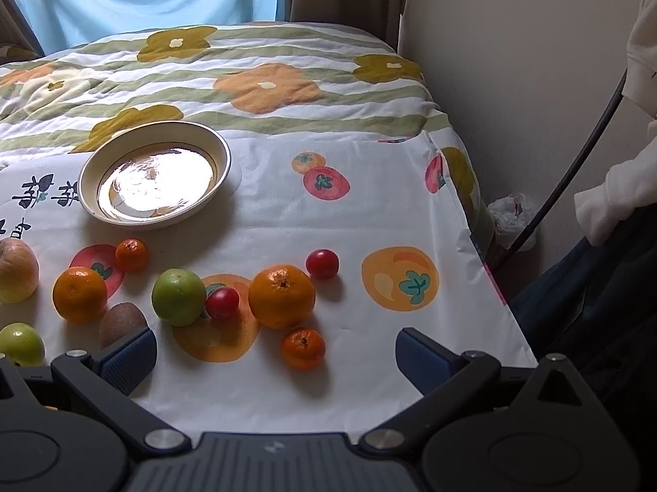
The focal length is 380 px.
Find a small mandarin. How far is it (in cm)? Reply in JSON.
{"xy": [302, 346], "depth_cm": 31.2}
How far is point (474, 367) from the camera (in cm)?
7.9
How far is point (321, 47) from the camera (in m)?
1.15
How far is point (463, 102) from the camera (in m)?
1.05
